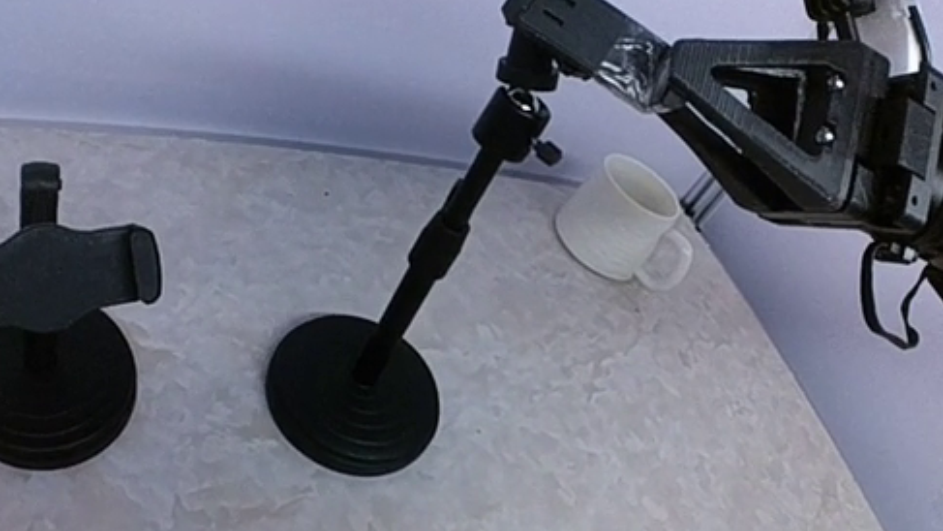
Query: Measured from the white mug, is the short black stand at 43,357 up or down in the camera frame?
Result: Down.
Query: Considering the gripper fingers open to 8.3 inches, is the white mug narrow enough to fit between them? True or false?
Result: True.
Query: The short black stand at 43,357 stays where it is. Does the white mug need to be moved left or right to reach it?
Result: Left.
Query: i need to know: does the white mug go farther from the camera or closer to the camera when it's moved to the short black stand at 43,357?
Result: Closer.
